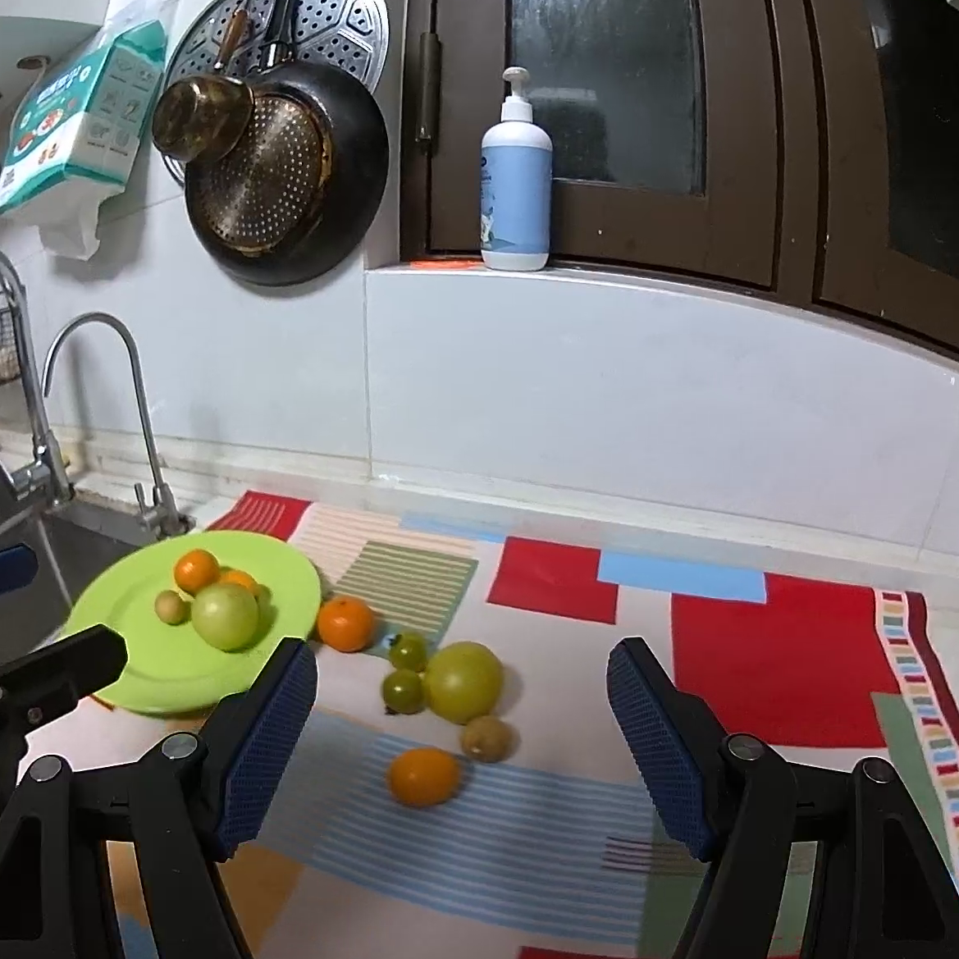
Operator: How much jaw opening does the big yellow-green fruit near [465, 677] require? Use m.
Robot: 0.045 meters
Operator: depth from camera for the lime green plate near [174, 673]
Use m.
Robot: 0.305 meters
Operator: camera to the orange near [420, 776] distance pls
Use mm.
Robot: 234 millimeters
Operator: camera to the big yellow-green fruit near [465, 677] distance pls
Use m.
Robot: 0.278 meters
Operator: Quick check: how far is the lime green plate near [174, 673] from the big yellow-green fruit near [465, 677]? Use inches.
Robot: 8.3 inches
